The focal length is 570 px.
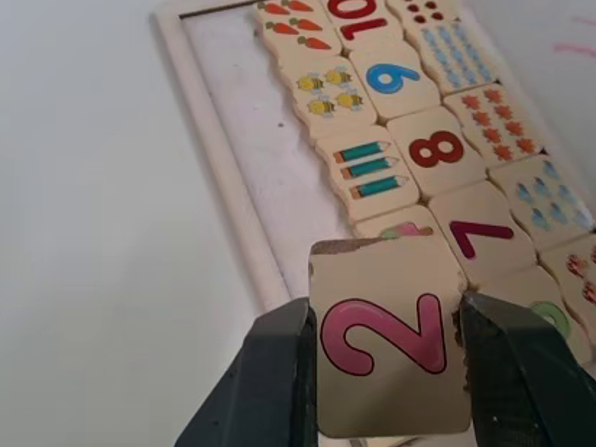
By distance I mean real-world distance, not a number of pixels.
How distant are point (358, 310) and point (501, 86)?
0.165 metres

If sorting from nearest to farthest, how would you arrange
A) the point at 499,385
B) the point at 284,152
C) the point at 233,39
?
the point at 499,385
the point at 284,152
the point at 233,39

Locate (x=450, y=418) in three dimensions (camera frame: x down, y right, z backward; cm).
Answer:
(3.2, 2.5, -9.1)

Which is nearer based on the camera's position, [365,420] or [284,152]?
[365,420]

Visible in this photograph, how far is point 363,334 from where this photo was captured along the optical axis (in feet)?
0.313

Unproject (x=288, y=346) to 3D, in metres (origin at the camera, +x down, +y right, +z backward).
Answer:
(0.017, -0.001, -0.078)

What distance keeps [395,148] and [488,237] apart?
0.047m

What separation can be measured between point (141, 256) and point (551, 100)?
0.173m

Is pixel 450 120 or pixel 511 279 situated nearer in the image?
pixel 511 279

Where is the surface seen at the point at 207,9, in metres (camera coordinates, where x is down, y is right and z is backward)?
(-0.088, -0.037, -0.242)

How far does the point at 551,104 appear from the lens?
0.759 feet

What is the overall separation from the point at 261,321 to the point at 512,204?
0.465 ft

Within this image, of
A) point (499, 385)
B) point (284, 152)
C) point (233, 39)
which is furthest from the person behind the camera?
point (233, 39)

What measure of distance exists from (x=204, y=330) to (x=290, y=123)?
8.4 cm

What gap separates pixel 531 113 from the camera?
22.5cm

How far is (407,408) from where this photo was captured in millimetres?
91

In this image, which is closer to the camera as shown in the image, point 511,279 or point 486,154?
point 511,279

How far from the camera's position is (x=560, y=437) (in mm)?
60

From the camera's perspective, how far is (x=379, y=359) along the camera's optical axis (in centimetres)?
9.4

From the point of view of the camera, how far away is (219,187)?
0.665ft

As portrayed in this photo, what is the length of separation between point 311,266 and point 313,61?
14.5 centimetres

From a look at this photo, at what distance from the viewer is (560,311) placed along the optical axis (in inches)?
7.20

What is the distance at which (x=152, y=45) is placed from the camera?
0.233m
